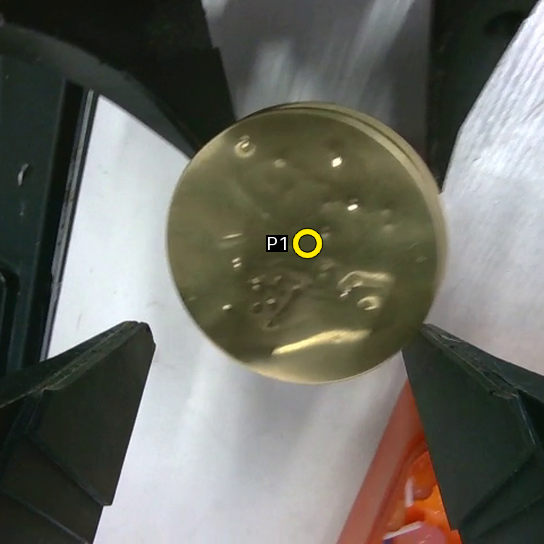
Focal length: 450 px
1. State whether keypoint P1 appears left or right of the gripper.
Right.
